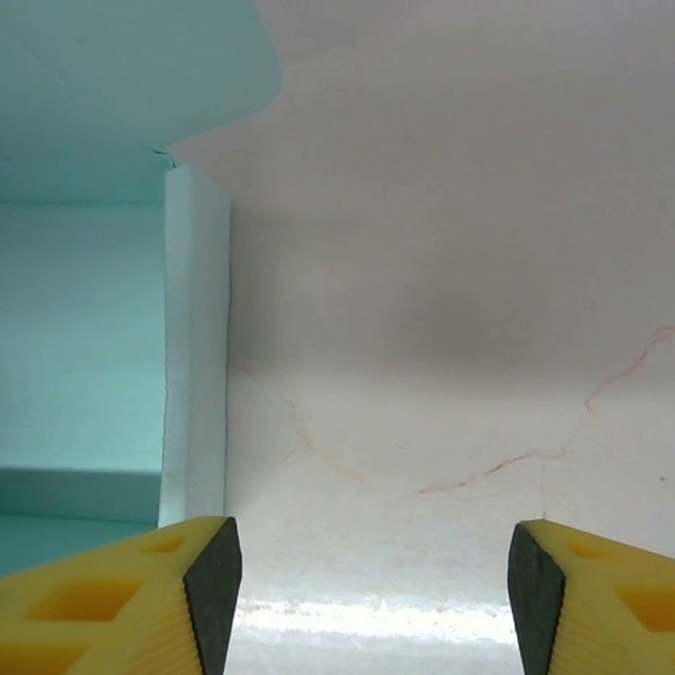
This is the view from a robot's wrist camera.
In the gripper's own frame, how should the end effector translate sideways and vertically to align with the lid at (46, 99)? Left by 101 mm; up by 62 mm.
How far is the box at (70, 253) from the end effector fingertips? 138 mm.
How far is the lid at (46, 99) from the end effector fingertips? 167 mm.
